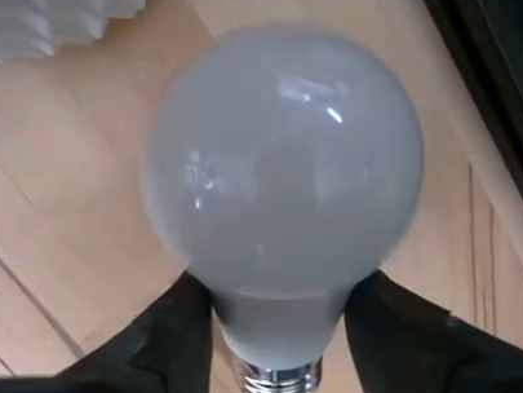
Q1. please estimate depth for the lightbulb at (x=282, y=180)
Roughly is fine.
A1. 3 inches.

